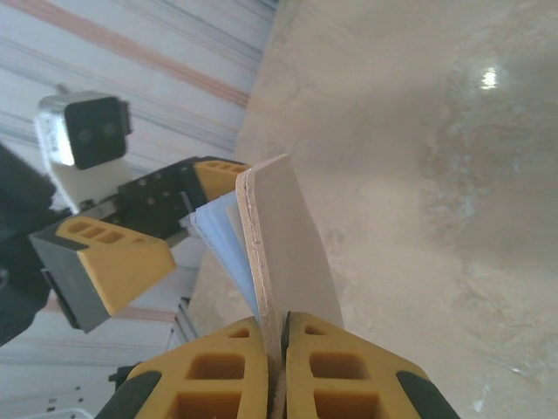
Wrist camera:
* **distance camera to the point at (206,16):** 72.0 cm
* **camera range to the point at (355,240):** 35.3 cm
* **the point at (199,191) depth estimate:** 27.3 cm
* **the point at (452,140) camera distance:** 28.4 cm
